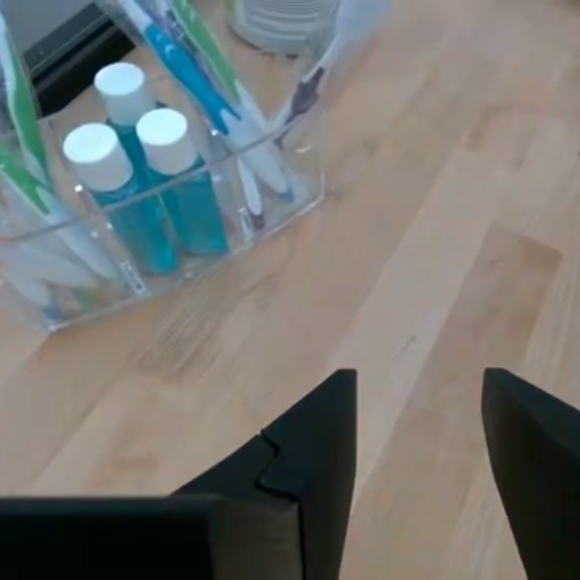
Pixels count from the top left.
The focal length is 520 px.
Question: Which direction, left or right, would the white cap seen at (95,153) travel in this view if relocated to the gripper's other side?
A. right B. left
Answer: A

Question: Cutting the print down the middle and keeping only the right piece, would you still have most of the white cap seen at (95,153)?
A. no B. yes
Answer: A

